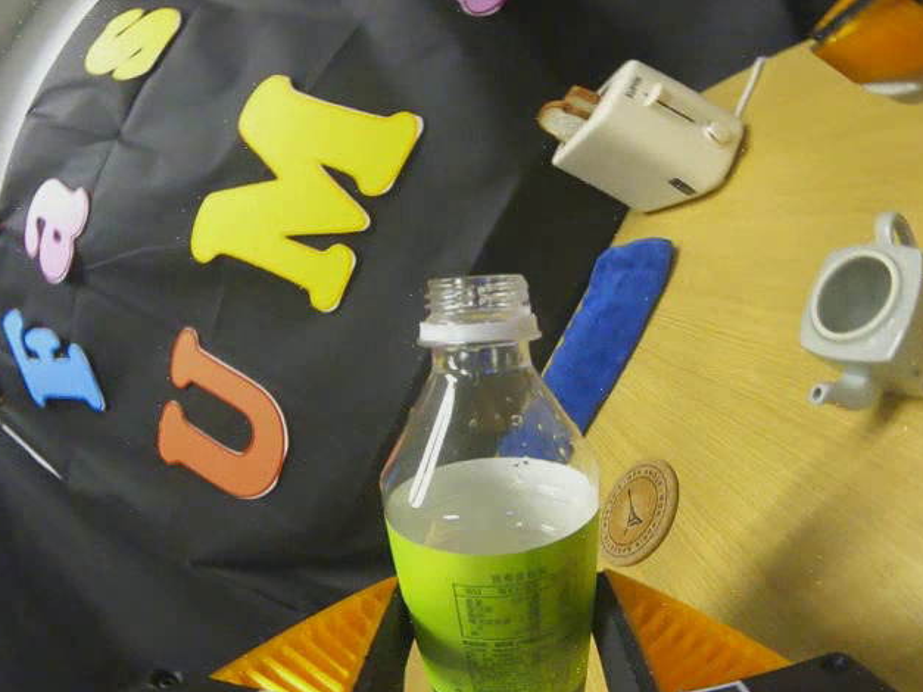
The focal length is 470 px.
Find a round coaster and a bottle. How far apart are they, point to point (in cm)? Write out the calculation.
Round coaster: pixel (642, 504), depth ≈ 30.0 cm
Bottle: pixel (490, 470), depth ≈ 10.1 cm
Difference across the image ≈ 12.5 cm
Depth difference = 30.0 − 10.1 = 19.9 cm
Distance = √(difference across the image² + depth difference²) = √(12.5² + 19.9²) = 23.5 cm
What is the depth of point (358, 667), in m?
0.083
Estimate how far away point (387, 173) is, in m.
0.563
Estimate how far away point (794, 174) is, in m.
0.287
